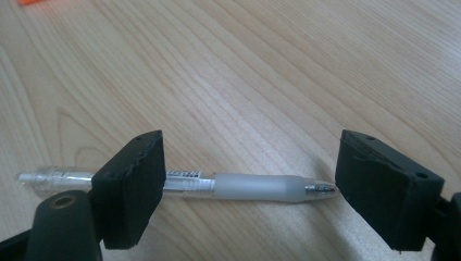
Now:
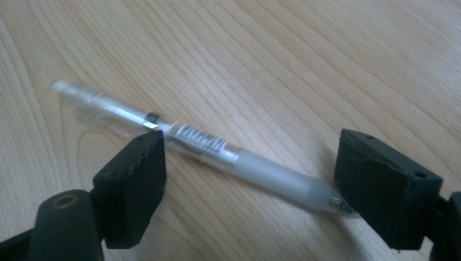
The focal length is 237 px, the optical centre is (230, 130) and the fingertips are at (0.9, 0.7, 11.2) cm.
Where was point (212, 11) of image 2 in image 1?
[196, 30]
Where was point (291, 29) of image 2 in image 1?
[269, 44]
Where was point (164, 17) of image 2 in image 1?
[152, 39]
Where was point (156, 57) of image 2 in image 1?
[144, 76]
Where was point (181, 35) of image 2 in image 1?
[167, 54]
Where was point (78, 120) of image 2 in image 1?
[75, 139]
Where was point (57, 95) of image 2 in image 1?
[54, 116]
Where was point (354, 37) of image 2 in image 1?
[328, 48]
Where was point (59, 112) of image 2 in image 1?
[57, 132]
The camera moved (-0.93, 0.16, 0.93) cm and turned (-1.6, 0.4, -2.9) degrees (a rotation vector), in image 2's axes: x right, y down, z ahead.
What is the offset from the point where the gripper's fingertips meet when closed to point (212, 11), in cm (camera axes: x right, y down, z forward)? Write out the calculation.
In image 1: (196, 30)
Lens distortion: small
Corrected for the turn = (196, 30) rotated by (1.6, -0.4, 2.9) degrees = (199, 20)
Shift in x = 199 - 212 = -13 px
Pixels from centre = 199 - 230 = -31 px
Depth = (focal length * move right - pixels from centre * move ahead) / shift = (237 * (-0.93) - (-31) * 0.93) / (-13) = (-220.41 - (-28.83)) / (-13) = -191.58 / (-13) = 14.7 cm
Right of the camera = (x - centre x) * depth / focal length = (212 - 230) * 14.7 / 237 = -1.1 cm
Down from the camera = (y - centre y) * depth / focal length = (11 - 130) * 14.7 / 237 = -7.4 cm
From the fingertips = (right, down, depth) - fingertips = (-1.1, -7.4, 14.7) - (0.9, 0.7, 11.2) = (-2.0, -8.1, 3.5) cm
Would closing now pinch that exact spot? no
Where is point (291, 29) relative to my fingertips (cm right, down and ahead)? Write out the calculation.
In image 1: (269, 44)
Lens distortion: small
Corrected for the turn = (269, 44) rotated by (1.6, -0.4, 2.9) degrees = (272, 39)
Shift in x = 272 - 291 = -19 px
Pixels from centre = 272 - 230 = 42 px
Depth = (focal length * move right - pixels from centre * move ahead) / shift = (237 * (-0.93) - 42 * 0.93) / (-19) = (-220.41 - 39.06) / (-19) = -259.47 / (-19) = 13.7 cm
Right of the camera = (x - centre x) * depth / focal length = (291 - 230) * 13.7 / 237 = 3.5 cm
Down from the camera = (y - centre y) * depth / focal length = (29 - 130) * 13.7 / 237 = -5.8 cm
From the fingertips = (right, down, depth) - fingertips = (3.5, -5.8, 13.7) - (0.9, 0.7, 11.2) = (2.6, -6.5, 2.5) cm
Would closing now pinch that exact spot? no
